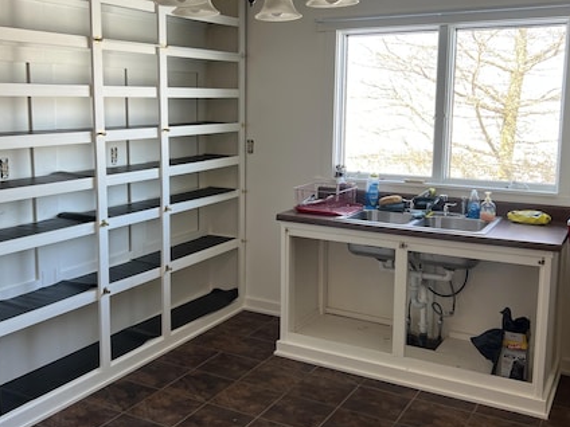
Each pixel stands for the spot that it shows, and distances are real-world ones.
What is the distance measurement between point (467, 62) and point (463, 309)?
57.2 inches

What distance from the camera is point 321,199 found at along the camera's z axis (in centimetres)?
391

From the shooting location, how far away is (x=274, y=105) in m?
4.16

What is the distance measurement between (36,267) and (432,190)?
226cm

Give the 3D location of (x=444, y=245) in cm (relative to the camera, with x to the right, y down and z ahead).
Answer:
(80, 16, 316)

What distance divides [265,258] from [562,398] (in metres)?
2.01

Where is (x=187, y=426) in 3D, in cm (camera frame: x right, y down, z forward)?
(-45, 99, 288)

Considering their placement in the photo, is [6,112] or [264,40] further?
[264,40]

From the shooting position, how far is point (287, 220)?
11.7ft

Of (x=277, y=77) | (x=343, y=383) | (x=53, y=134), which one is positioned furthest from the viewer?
(x=277, y=77)

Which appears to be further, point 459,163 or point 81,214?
point 459,163

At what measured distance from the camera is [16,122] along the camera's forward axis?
2.93 metres

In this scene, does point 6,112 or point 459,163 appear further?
point 459,163

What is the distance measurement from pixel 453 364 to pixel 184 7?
2.35m

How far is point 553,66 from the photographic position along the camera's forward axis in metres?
3.42

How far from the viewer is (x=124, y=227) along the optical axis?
362cm

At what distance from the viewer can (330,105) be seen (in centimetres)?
399

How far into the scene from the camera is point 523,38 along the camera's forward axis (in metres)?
3.47

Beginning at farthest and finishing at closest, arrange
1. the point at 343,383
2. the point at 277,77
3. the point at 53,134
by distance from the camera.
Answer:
the point at 277,77
the point at 343,383
the point at 53,134

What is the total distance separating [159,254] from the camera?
3679mm

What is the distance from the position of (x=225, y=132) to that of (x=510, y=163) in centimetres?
182

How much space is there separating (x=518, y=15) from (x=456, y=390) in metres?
2.03

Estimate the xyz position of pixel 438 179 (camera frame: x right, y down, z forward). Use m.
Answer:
(0.92, -0.21, 3.76)
